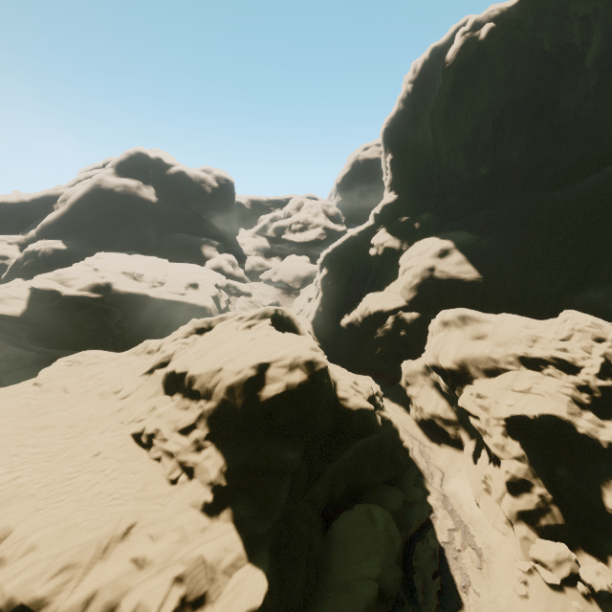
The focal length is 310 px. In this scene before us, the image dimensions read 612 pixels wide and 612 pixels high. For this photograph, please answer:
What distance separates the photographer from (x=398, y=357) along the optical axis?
34.6m

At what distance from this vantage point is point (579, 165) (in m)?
33.4

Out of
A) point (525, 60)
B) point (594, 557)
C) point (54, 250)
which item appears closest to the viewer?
point (594, 557)

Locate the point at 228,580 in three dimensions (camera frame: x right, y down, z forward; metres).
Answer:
(-2.38, 8.39, 9.34)

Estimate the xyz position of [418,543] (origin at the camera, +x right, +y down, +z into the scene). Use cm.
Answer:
(601, 1272, 1638)

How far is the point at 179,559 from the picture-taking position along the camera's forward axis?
9.46 metres

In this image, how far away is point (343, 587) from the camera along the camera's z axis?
12.4m

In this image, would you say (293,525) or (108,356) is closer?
(293,525)

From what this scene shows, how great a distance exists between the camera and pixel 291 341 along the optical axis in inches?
556

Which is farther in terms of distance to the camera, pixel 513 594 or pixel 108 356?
pixel 108 356

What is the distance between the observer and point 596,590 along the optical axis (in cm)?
1278

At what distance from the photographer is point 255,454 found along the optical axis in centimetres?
1173

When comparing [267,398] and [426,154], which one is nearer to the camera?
[267,398]

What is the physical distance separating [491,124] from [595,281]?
2098cm

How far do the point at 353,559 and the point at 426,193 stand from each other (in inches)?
1635

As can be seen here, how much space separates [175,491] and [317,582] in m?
6.94

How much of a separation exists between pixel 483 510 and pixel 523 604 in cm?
474

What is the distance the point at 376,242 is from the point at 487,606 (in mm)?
35471

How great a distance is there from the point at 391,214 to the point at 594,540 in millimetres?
38102

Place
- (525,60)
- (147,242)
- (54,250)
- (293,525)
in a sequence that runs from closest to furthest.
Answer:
1. (293,525)
2. (525,60)
3. (54,250)
4. (147,242)

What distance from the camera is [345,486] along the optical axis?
59.3ft

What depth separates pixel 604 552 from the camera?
14.1 meters

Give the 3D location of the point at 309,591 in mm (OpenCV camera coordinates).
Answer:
(128, 10924, 11711)
